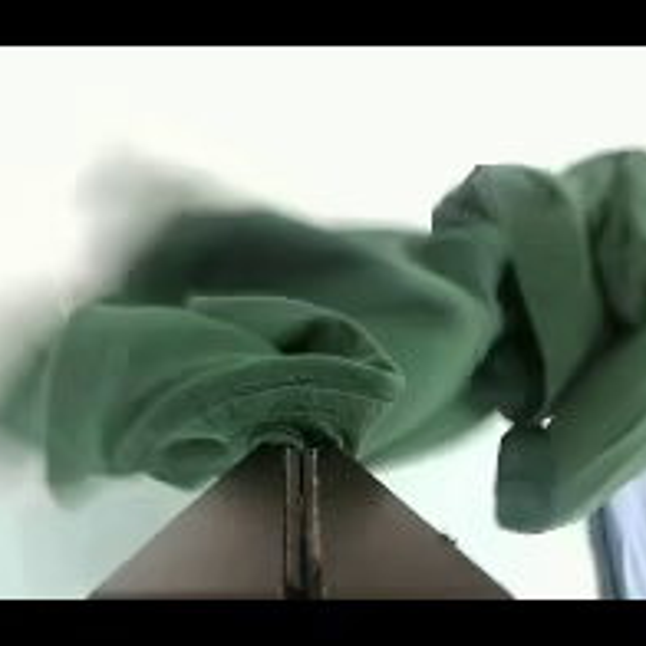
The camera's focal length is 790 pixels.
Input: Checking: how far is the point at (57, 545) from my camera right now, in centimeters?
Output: 42.8 cm
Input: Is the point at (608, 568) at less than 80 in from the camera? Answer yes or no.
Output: yes
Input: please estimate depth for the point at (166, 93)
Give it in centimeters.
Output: 52.9 cm
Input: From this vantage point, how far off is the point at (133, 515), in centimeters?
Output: 46.5 cm
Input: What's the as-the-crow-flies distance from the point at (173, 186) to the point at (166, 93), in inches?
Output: 2.4 in
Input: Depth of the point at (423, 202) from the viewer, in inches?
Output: 28.9 in
